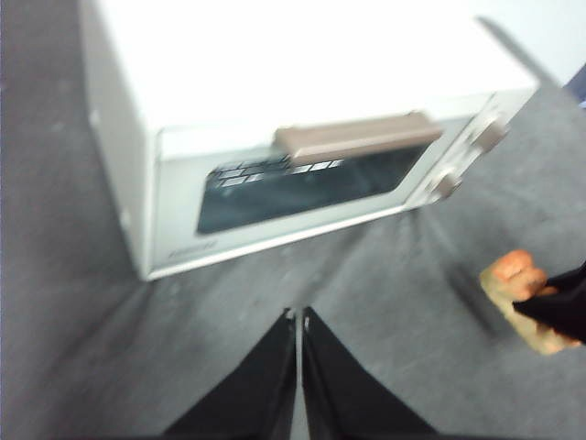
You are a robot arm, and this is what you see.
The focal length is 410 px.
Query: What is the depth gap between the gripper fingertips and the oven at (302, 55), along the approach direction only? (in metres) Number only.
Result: 0.21
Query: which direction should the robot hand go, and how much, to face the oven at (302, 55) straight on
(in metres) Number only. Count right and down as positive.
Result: +0.00, -0.08
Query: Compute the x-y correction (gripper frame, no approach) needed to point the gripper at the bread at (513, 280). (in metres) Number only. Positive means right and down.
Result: +0.21, +0.13
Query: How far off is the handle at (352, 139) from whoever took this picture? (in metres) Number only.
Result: 0.28
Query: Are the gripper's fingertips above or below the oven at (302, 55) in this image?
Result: below
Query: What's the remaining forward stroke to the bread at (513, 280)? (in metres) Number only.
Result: 0.25
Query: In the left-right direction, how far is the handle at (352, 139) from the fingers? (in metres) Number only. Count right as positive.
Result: +0.04
